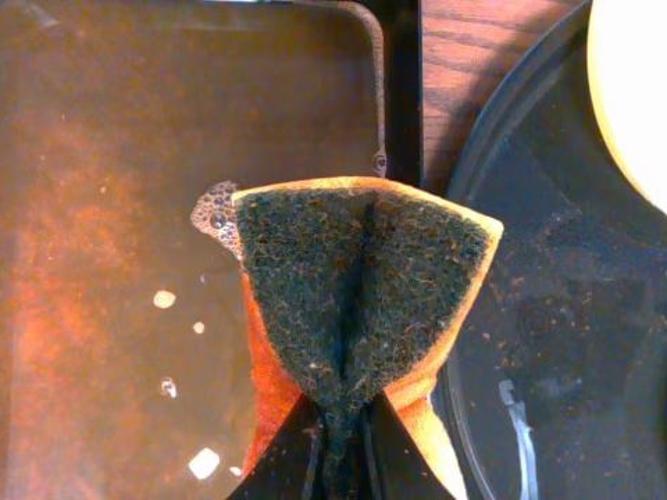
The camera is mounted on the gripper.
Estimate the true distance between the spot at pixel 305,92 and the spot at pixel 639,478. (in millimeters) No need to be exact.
241 millimetres

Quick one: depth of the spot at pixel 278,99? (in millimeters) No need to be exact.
203 millimetres

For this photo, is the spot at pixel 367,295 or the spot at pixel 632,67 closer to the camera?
the spot at pixel 367,295

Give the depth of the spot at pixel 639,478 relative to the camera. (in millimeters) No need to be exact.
211 millimetres

